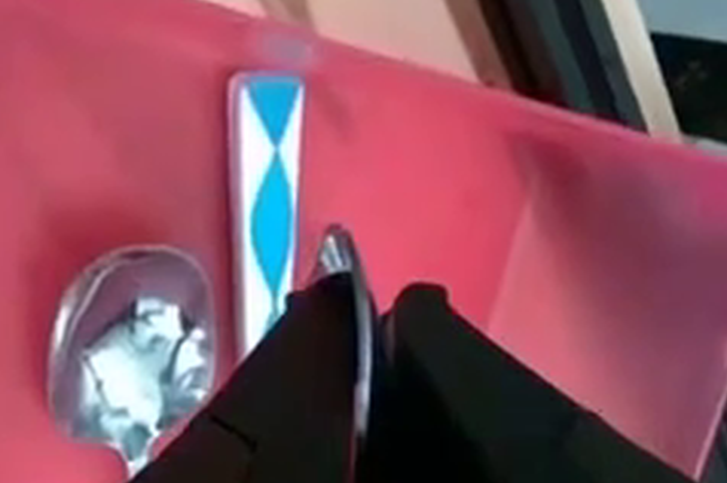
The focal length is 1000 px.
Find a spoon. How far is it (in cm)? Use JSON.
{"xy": [129, 359], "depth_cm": 20.0}
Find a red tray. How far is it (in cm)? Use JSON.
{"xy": [16, 126], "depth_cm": 19.8}
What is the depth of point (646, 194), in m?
0.214
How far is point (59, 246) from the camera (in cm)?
20.7
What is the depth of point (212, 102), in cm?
21.5
